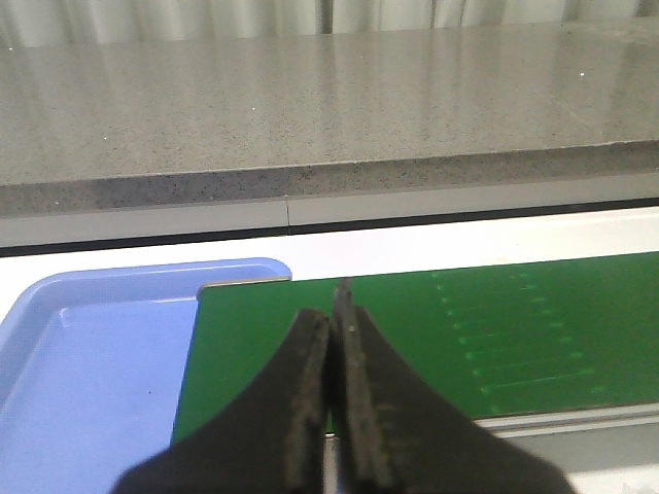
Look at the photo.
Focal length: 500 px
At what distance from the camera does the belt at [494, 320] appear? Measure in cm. About 38.9 cm from the camera.
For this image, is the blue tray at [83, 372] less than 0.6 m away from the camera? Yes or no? Yes
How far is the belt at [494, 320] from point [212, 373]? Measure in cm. Best guess: 21.4 cm.
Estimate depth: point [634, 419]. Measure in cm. The camera is 32.7 cm from point [634, 419].
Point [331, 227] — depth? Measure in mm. It's 631 mm away.
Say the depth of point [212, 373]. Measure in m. Depth: 0.355 m.
